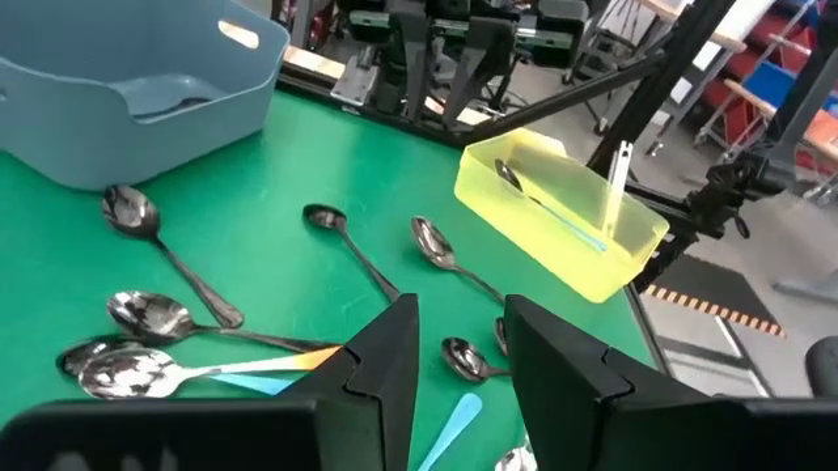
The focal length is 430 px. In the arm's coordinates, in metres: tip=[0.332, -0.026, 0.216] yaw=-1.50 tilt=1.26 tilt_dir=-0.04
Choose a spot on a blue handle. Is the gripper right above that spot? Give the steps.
Blue handle: pixel (451, 425)
Spot straight below the gripper: below the picture
Error right in the picture ≈ 0.084 m
Error up in the picture ≈ 0.088 m
Picture right, in the arm's axes = (cos(yaw), sin(yaw)) = (cos(-1.50), sin(-1.50)) = (0.071, -0.997)
Picture up, in the arm's axes = (-sin(yaw), cos(yaw)) = (0.997, 0.071)
Move = error right · picture right + error up · picture up = 0.084 · (0.071, -0.997) + 0.088 · (0.997, 0.071) = (0.094, -0.077) m
Target = tip + move = (0.332, -0.026) + (0.094, -0.077) = (0.426, -0.103) m
Length of the move = √(0.094² + (-0.077)²) = 0.122 m
Lined up (within 0.02 m)? 0.122 ≥ 0.02, so no
